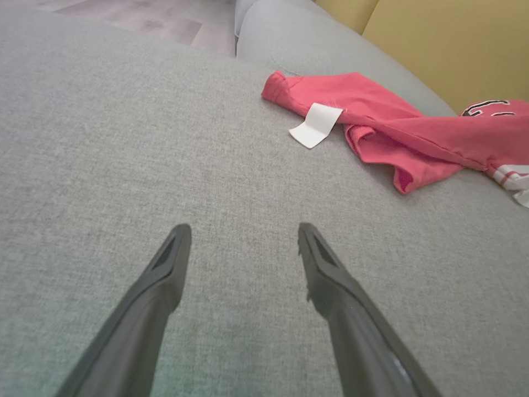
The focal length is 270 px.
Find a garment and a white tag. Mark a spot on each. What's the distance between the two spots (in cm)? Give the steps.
Garment: pixel (511, 139), depth ≈ 26.2 cm
White tag: pixel (310, 133), depth ≈ 23.2 cm
Gap across the image ≈ 21.4 cm
Depth gap = 26.2 − 23.2 = 3.0 cm
Straight-line distance = √(gap across the image² + depth gap²) = √(21.4² + 3.0²) = 21.6 cm
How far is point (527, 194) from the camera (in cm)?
26.0
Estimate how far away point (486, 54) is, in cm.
69.3
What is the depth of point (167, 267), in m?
0.084
